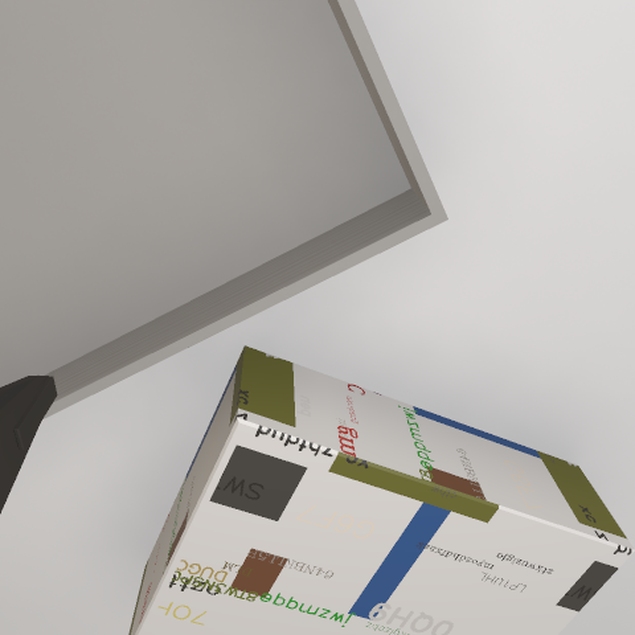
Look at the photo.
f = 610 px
Query: What is the lateral distance, with direction, from the gripper tips to the box at pixel <368, 521>? Tell me briefly.
Result: Best guess: 1.0cm right.
Query: Tell me how much farther the gripper must advance to line up with the box at pixel <368, 521>. Tell me briefly.
Result: 4.6cm from the fingertips.
Query: In the image from the wrist camera, what shift lines the gripper up on the tray at pixel <37, 195>? Tell me briefly.
Result: 8.7cm left and 0.7cm up in the gripper's own frame.
